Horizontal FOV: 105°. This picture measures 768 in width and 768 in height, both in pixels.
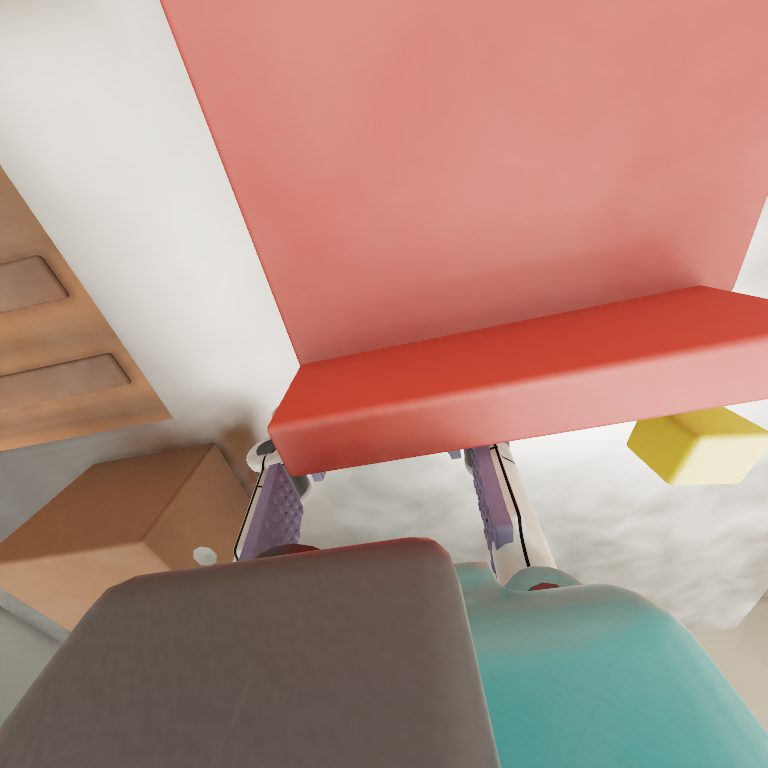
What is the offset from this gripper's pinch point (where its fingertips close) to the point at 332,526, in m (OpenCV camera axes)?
(-0.040, 0.117, 0.087)

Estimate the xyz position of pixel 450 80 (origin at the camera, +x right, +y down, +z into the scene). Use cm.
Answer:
(1.5, -6.9, 6.6)

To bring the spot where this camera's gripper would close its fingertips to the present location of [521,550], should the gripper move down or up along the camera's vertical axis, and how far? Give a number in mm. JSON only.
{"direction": "down", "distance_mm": 37}

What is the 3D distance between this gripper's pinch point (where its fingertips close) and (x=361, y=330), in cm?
5.7

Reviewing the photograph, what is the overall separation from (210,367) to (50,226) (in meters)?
0.087

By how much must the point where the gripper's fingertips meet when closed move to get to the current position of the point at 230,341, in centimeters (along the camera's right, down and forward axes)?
(-8.1, -2.1, 1.0)

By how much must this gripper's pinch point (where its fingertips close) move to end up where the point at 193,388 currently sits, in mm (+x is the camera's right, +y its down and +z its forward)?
(-110, 5, 24)

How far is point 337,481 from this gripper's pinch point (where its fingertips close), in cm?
10.1

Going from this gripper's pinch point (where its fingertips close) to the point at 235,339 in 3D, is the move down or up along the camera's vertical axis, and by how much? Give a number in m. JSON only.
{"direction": "up", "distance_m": 0.022}

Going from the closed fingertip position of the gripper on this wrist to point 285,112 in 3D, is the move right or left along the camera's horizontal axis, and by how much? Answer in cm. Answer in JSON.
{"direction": "left", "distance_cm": 2.1}

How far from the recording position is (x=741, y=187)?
77 mm

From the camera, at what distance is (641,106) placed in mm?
69

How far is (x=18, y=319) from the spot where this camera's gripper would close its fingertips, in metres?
0.189

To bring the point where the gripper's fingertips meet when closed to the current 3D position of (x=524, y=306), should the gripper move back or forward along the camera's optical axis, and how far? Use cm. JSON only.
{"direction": "back", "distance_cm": 5.8}

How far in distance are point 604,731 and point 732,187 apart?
0.121 meters

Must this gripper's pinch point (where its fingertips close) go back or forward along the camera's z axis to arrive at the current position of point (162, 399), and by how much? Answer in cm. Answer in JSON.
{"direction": "forward", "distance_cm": 2.7}

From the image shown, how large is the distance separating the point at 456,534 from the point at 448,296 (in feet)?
0.722

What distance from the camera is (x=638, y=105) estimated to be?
0.069 metres

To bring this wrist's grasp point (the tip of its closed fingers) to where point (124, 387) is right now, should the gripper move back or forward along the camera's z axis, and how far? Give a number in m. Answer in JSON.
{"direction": "forward", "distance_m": 0.023}

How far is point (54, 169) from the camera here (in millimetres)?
122
